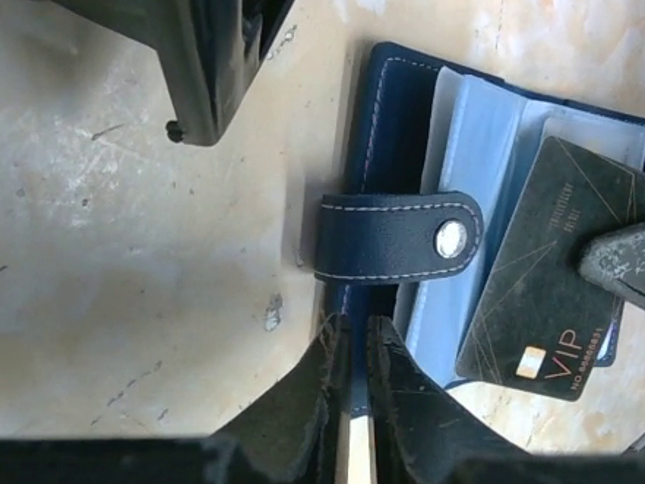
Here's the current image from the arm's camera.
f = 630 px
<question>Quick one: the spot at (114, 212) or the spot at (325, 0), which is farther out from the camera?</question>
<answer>spot at (325, 0)</answer>
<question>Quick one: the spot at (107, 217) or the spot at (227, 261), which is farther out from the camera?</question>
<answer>spot at (227, 261)</answer>
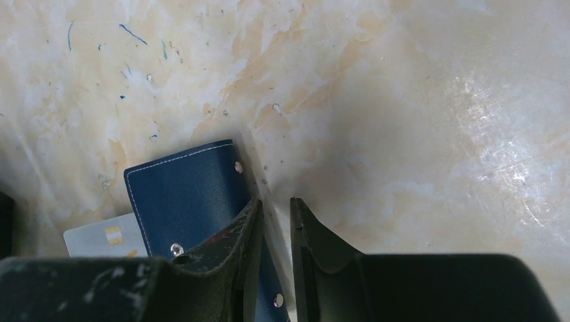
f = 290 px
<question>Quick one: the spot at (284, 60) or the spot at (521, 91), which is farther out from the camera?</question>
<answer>spot at (284, 60)</answer>
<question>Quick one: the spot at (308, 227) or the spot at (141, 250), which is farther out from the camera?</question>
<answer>spot at (141, 250)</answer>
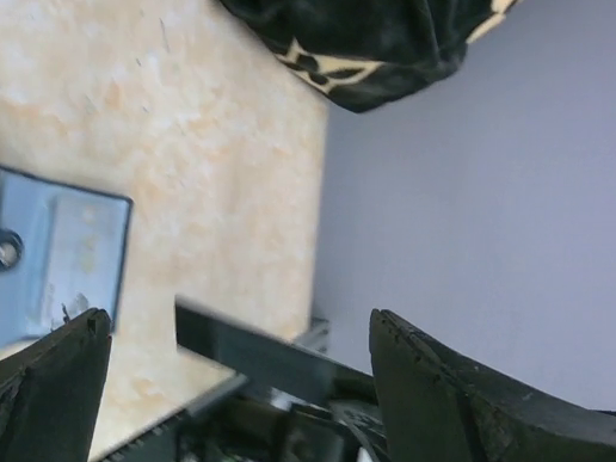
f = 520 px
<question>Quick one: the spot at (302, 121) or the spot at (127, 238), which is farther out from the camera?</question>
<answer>spot at (302, 121)</answer>
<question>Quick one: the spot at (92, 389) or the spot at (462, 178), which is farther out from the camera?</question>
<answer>spot at (462, 178)</answer>
